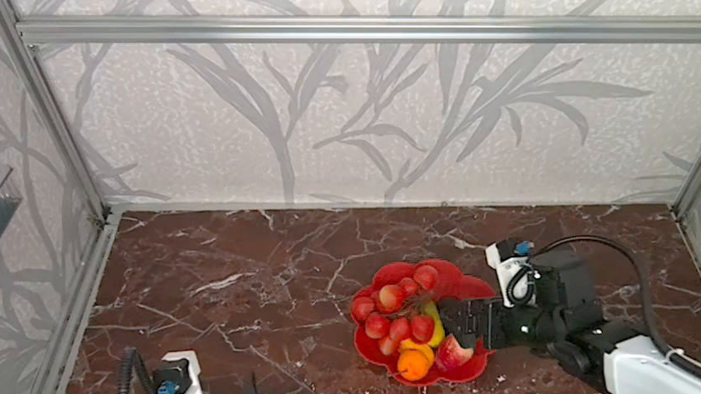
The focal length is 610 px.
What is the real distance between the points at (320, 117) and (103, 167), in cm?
44.0
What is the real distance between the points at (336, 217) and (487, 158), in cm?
31.9
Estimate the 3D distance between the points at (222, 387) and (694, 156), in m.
0.983
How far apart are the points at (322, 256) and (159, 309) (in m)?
0.307
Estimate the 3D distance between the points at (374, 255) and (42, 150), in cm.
62.2
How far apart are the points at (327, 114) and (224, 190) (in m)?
0.286
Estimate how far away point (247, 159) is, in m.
1.185
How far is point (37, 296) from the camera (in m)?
1.067
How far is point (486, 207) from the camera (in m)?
1.240
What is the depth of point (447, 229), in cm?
121.3
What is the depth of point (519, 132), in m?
1.153
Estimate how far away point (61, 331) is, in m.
1.106
